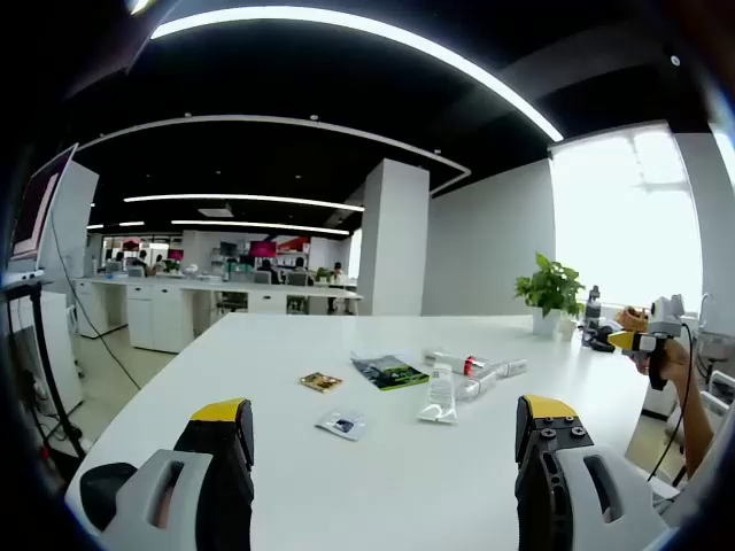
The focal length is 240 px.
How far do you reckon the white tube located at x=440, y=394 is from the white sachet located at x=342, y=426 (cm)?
17 cm
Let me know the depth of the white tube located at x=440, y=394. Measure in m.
0.37 m
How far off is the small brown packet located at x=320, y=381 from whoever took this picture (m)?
0.42 m
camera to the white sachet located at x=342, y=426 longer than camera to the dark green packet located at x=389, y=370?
No
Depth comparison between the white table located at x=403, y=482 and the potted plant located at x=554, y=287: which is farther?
The potted plant
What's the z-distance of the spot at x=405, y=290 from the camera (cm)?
310 cm
